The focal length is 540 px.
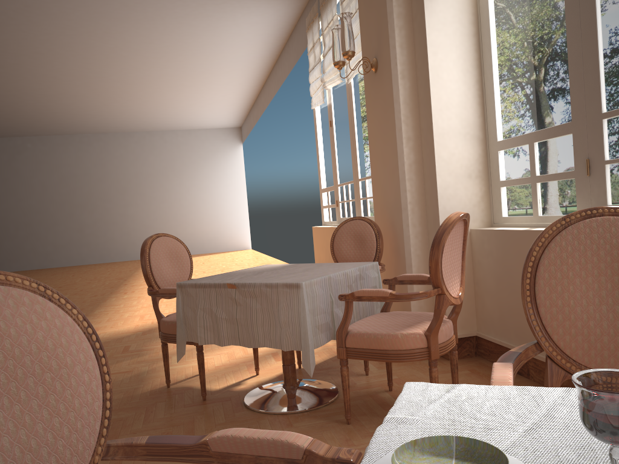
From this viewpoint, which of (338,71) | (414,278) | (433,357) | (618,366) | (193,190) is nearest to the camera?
(618,366)

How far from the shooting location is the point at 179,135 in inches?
671

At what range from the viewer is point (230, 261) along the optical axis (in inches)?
508

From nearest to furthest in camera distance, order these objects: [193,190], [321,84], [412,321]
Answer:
1. [412,321]
2. [321,84]
3. [193,190]

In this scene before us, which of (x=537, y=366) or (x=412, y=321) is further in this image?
(x=537, y=366)

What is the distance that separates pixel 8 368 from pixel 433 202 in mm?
2876

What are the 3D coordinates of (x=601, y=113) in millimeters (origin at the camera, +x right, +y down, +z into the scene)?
(1306, -560, 2395)

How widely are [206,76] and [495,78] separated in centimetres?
888

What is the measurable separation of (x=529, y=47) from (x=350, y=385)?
81.5 inches

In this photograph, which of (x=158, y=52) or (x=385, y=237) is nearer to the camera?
(x=385, y=237)

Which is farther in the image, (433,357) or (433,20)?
(433,20)

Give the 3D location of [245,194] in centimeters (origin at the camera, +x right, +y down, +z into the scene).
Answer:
(-211, -145, 1755)

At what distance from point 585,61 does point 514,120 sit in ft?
1.99

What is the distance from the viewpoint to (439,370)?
3130mm

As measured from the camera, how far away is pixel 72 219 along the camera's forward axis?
16408 millimetres

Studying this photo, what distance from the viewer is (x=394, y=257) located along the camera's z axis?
3643 mm

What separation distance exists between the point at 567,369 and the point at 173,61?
9888mm

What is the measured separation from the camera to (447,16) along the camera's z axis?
10.7ft

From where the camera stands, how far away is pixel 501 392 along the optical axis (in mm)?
808

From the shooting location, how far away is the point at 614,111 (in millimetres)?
2326

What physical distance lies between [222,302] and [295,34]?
6.99 m

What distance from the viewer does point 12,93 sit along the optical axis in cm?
1123

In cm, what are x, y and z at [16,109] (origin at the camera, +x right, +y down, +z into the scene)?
(-691, -303, 1261)
